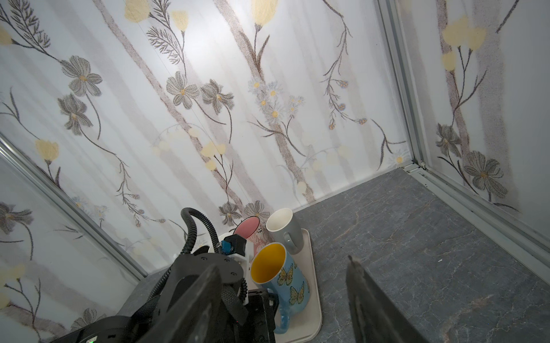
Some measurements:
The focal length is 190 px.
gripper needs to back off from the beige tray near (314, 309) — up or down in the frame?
Up

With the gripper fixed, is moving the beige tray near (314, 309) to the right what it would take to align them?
Nope

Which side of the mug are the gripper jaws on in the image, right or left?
Left

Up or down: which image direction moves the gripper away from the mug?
Up

